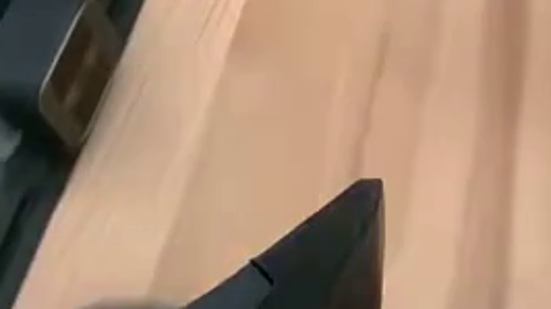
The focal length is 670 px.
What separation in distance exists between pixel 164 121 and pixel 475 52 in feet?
0.49

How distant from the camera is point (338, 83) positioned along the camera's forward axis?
311mm

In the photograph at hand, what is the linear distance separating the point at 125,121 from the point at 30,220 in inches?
2.07

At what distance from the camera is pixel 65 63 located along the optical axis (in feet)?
0.89

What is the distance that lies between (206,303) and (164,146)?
235mm

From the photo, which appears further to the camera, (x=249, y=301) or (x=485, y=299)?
(x=485, y=299)

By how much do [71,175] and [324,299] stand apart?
0.801 ft

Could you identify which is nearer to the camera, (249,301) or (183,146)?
(249,301)

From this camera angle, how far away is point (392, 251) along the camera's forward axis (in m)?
0.28

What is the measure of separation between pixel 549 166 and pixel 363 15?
11.6 cm

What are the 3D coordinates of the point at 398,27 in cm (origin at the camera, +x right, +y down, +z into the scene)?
(6.0, -6.2, 32.2)

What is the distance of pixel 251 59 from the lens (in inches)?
12.45

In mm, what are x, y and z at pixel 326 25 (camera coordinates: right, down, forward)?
(25, -62, 323)

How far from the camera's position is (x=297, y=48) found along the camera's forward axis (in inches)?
12.52

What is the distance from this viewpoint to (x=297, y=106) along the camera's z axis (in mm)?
307

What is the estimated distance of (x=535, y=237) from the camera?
28.1cm

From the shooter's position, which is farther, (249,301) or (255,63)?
(255,63)

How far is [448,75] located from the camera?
12.29 inches

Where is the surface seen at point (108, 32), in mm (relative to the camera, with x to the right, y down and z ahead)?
(-68, -52, 297)

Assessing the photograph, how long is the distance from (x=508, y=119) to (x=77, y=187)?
189 millimetres

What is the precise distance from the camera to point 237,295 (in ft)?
0.23
